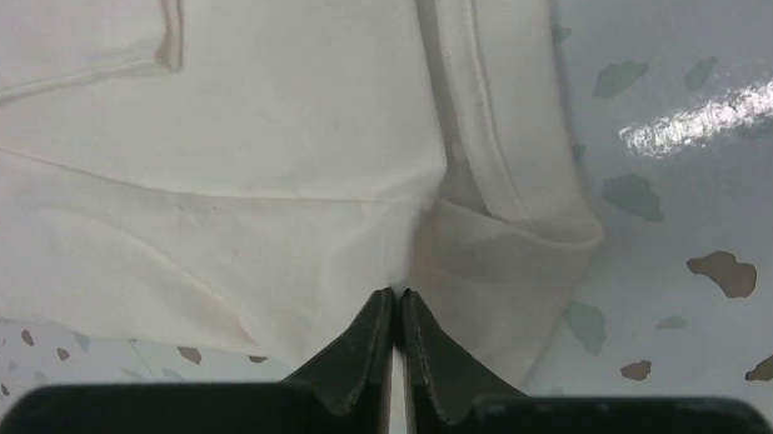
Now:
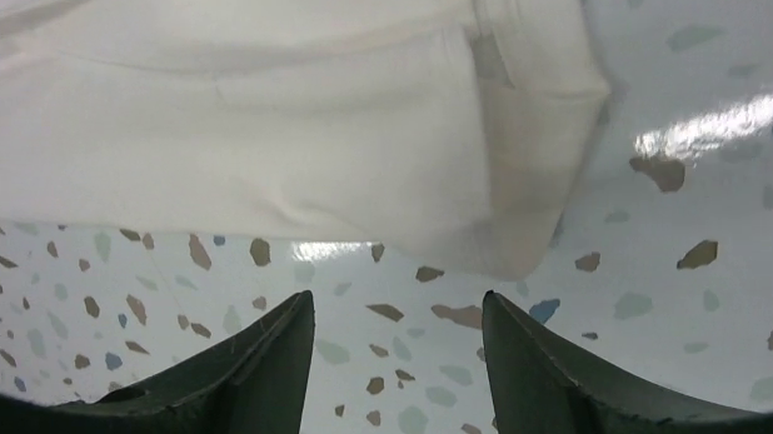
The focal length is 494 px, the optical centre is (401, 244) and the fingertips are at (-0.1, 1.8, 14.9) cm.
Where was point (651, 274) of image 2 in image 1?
[713, 385]
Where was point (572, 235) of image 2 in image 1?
[616, 342]
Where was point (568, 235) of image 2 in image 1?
[612, 342]
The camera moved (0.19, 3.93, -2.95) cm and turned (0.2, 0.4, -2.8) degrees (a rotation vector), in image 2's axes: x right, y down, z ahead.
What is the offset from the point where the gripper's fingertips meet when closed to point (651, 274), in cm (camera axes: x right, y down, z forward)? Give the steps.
Same point in image 1: (713, 385)
Lens distortion: small
With the camera's turn undone = (713, 385) rotated by (-0.2, -0.4, 2.8) degrees = (701, 401)
Shift in y = 401 - 274 = 127 px
Pixels from centre = 401 - 244 = 157 px
Depth = (focal length × move down - pixels from centre × move ahead) / shift = (494 × 3.93 - 157 × (-2.95)) / 127 = (1941.42 - (-463.15)) / 127 = 2404.57 / 127 = 18.9 cm
Right of the camera = (x - centre x) × depth / focal length = (651 - 401) × 18.9 / 494 = 9.6 cm
Down from the camera = (y - centre y) × depth / focal length = (274 - 244) × 18.9 / 494 = 1.1 cm
Offset = (right, down, depth) - fingertips = (9.6, 1.1, 18.9) - (-0.1, 1.8, 14.9) = (9.7, -0.7, 4.0) cm
Would closing now pinch that exact spot? no
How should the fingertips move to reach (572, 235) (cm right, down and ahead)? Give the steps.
Same point in image 1: (616, 342)
Lens distortion: small
With the camera's turn undone = (616, 342) rotated by (-0.2, -0.4, 2.8) degrees = (607, 354)
Shift in y = 354 - 235 = 119 px
Pixels from centre = 354 - 244 = 110 px
Depth = (focal length × move down - pixels from centre × move ahead) / shift = (494 × 3.93 - 110 × (-2.95)) / 119 = (1941.42 - (-324.5)) / 119 = 2265.92 / 119 = 19.0 cm
Right of the camera = (x - centre x) × depth / focal length = (572 - 401) × 19.0 / 494 = 6.6 cm
Down from the camera = (y - centre y) × depth / focal length = (235 - 244) × 19.0 / 494 = -0.3 cm
Offset = (right, down, depth) - fingertips = (6.6, -0.3, 19.0) - (-0.1, 1.8, 14.9) = (6.7, -2.1, 4.1) cm
Would closing now pinch that exact spot? no
